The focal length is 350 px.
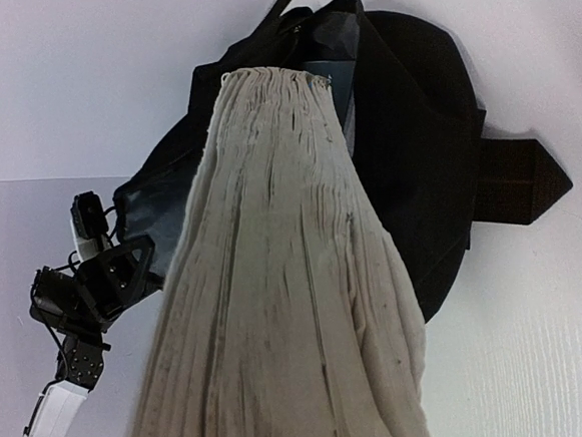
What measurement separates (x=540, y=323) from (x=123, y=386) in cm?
85.4

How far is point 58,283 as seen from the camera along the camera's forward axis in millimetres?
360

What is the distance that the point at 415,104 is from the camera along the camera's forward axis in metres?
0.214

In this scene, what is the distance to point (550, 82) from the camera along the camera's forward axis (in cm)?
16.2

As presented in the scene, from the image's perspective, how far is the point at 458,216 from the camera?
207 mm

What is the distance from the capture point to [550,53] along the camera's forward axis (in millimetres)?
158

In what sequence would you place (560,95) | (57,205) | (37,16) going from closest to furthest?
(560,95), (37,16), (57,205)

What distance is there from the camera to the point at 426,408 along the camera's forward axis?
9.97 inches

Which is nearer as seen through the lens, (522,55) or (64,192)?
(522,55)

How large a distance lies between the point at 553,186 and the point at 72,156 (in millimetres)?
909

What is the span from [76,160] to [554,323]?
0.947m

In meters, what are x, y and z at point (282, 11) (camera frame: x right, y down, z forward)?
(-0.009, -0.285, 0.419)

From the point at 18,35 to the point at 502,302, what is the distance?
682mm

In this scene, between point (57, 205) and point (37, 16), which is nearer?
point (37, 16)

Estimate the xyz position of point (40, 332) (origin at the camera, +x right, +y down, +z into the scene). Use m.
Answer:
(-0.603, 0.272, 0.649)

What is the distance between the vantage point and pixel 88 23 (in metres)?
0.408

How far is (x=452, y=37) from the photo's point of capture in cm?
21.9

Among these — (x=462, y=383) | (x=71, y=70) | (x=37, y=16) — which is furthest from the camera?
(x=71, y=70)

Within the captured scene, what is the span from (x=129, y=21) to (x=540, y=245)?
22.80 inches

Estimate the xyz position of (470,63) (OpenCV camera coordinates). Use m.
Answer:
(0.130, -0.112, 0.211)

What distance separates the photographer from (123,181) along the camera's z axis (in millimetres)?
900

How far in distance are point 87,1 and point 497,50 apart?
510 millimetres

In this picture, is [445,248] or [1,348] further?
[1,348]
